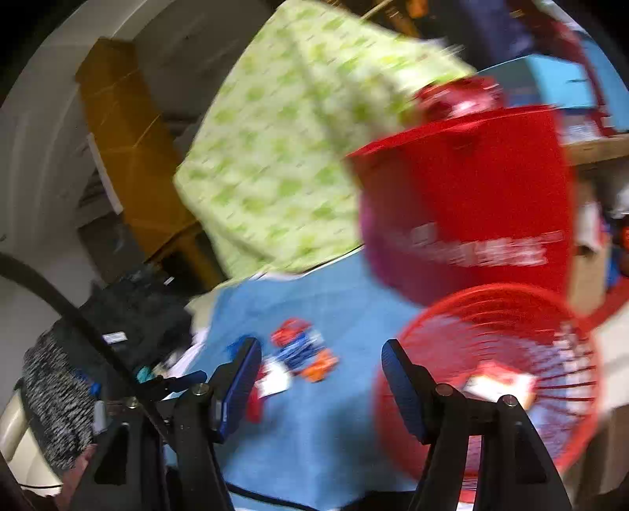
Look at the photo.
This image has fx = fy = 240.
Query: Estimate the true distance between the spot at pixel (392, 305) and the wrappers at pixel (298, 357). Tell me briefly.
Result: About 9.7 inches, straight-line.
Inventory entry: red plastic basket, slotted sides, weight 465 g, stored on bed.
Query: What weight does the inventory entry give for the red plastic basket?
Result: 465 g
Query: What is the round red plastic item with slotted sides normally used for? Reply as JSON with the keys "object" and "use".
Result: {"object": "basket", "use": "holding or carrying small items"}
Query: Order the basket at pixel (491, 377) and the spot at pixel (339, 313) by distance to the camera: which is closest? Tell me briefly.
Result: The basket at pixel (491, 377).
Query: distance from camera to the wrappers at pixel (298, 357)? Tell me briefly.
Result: Around 19.1 inches.
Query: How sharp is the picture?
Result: The picture is somewhat blurry, especially around the red bag.
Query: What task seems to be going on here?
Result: Picking up small wrapped items
